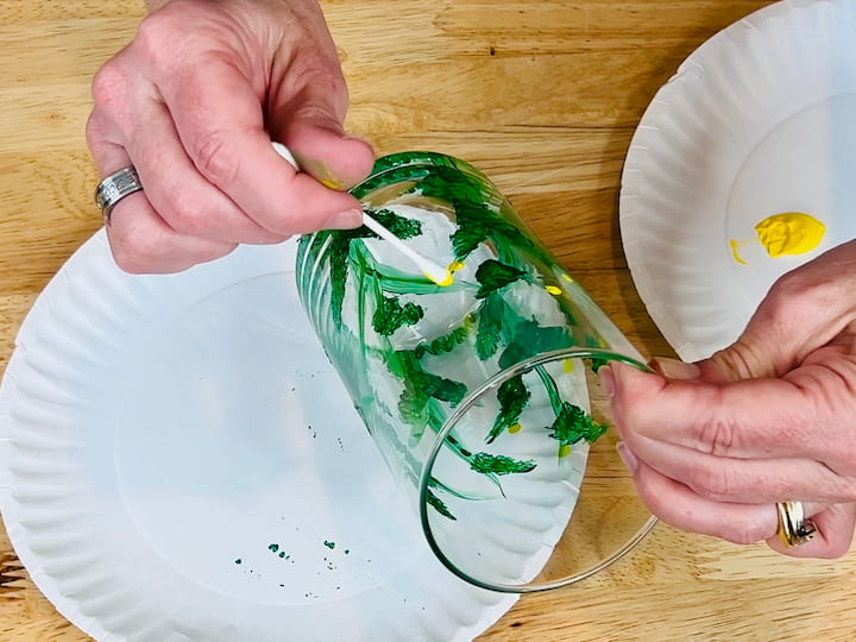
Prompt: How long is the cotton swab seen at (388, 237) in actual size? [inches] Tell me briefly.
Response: About 3.0 inches.

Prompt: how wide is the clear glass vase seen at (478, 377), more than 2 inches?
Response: yes

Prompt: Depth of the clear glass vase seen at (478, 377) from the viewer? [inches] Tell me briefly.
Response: The clear glass vase seen at (478, 377) sits about 16.7 inches away.

